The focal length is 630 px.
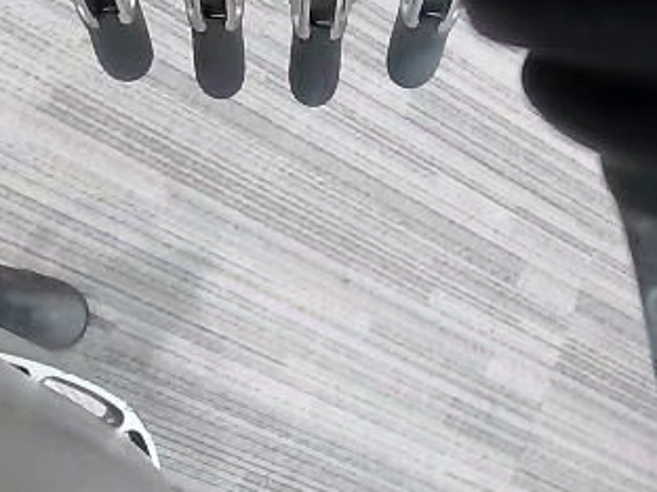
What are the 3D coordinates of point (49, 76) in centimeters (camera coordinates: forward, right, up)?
(52.4, -23.6, 14.3)

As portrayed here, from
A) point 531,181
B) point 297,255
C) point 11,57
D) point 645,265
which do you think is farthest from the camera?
point 531,181

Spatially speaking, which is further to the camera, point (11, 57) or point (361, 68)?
point (361, 68)

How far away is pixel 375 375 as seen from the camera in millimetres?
631

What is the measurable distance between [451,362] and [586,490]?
0.224 m

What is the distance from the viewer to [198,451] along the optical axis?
22.53 inches

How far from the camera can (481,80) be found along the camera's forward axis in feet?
2.191

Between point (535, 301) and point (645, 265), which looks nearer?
point (645, 265)

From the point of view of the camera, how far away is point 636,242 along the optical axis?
0.260 feet

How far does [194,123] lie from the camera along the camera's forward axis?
567 mm

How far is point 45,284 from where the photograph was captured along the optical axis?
507 millimetres

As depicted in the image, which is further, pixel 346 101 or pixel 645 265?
pixel 346 101

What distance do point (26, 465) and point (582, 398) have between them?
67.9cm

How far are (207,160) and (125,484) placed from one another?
429 mm

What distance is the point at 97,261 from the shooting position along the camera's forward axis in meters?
0.540

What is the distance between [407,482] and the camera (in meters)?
0.644

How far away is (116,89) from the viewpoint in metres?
0.544

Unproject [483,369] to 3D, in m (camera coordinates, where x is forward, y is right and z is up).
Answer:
(0.673, 0.159, -0.127)

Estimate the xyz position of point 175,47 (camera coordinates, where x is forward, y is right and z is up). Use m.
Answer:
(0.563, -0.137, 0.179)

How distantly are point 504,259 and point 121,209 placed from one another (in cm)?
39.1

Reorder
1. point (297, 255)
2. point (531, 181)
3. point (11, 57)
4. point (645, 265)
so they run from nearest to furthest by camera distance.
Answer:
point (645, 265) < point (11, 57) < point (297, 255) < point (531, 181)

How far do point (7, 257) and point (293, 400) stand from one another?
28.5 centimetres

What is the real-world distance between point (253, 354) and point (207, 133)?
0.208 m
